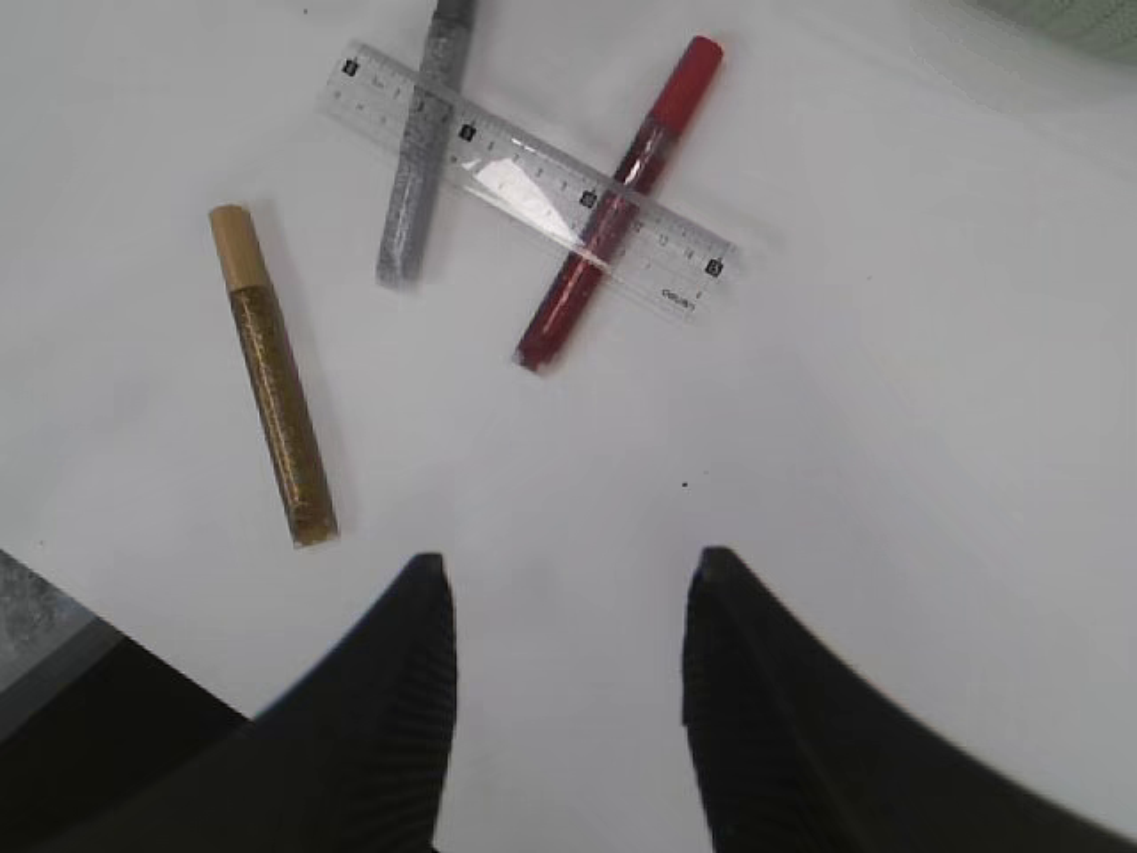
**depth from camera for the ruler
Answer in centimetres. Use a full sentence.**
From the viewpoint of this photo, the ruler is 29.9 centimeters away.

